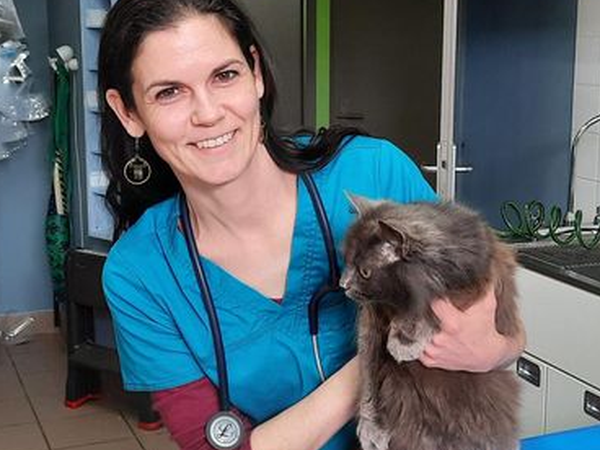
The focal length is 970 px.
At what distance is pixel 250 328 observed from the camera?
1.33 m

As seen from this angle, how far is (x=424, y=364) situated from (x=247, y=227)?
35 cm

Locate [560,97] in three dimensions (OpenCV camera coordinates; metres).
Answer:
(0.86, -0.43, 3.16)

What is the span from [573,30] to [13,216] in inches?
116

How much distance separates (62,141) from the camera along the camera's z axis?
14.2 feet

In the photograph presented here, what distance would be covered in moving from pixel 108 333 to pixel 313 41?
227 cm

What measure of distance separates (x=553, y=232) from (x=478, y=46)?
645 millimetres

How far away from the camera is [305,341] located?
1348 millimetres

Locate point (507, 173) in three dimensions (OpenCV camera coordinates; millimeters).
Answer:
(678, -168, 3113)

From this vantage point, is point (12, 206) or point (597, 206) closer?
point (597, 206)

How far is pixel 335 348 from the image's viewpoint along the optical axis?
4.48 feet

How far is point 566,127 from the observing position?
3183mm

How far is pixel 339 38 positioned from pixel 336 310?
422 centimetres

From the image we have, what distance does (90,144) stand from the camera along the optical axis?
387cm

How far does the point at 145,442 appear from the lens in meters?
3.56

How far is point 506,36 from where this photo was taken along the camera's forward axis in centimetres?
303

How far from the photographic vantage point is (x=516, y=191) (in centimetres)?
315

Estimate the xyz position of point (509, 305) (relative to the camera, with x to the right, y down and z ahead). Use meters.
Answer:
(0.28, 0.11, 1.27)

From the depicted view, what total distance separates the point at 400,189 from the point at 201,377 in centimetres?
40

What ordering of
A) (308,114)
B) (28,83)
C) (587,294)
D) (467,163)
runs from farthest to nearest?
(308,114)
(28,83)
(467,163)
(587,294)

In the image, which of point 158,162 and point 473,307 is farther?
point 158,162

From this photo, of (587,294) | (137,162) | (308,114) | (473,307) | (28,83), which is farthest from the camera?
(308,114)
